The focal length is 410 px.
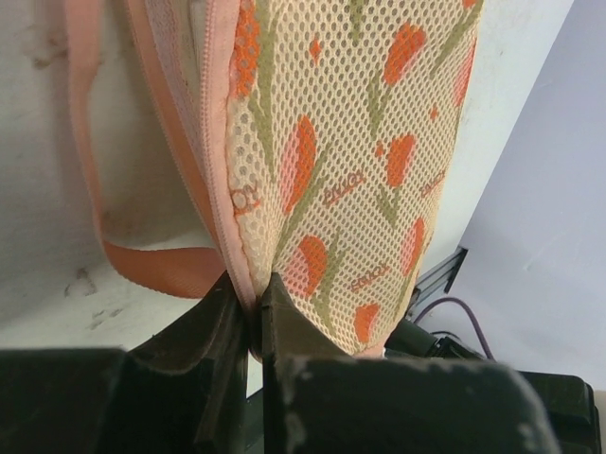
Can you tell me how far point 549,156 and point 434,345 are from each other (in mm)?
369

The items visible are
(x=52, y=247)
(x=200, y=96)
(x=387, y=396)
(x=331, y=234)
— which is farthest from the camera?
(x=331, y=234)

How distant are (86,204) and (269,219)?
6.2 centimetres

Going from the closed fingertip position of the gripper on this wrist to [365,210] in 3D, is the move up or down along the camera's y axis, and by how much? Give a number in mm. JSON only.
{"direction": "up", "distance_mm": 26}

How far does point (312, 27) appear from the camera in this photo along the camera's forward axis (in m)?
0.13

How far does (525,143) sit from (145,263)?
65.9cm

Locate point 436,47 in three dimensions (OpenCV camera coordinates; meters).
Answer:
(0.053, -0.071, 0.168)

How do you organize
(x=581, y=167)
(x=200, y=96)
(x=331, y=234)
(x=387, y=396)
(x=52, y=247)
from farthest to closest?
(x=581, y=167) → (x=331, y=234) → (x=52, y=247) → (x=200, y=96) → (x=387, y=396)

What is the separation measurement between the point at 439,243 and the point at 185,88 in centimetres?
50.9

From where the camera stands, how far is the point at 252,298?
0.12 meters

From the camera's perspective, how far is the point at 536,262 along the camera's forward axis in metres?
0.68

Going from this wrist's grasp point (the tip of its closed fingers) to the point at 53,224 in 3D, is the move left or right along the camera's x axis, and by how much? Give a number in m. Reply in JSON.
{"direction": "left", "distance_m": 0.061}

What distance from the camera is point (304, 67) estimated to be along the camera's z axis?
0.13m

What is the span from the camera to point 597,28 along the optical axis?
58.3cm

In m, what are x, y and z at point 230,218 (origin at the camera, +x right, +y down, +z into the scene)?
(-0.020, -0.002, 0.110)

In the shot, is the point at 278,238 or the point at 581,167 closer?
the point at 278,238

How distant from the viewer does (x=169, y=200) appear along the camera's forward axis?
15.8 cm

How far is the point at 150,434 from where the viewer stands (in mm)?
42

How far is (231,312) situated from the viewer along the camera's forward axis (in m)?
0.10

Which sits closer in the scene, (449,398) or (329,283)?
(449,398)

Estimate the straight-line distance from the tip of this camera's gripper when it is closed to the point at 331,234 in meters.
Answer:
0.04

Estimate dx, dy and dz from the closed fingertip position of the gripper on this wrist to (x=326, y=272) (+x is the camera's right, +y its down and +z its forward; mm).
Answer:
(27, 0, 19)

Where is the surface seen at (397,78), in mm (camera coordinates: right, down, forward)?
(35, -56, 158)

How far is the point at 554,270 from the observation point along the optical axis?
2.186 feet

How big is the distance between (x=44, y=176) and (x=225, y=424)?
0.09m
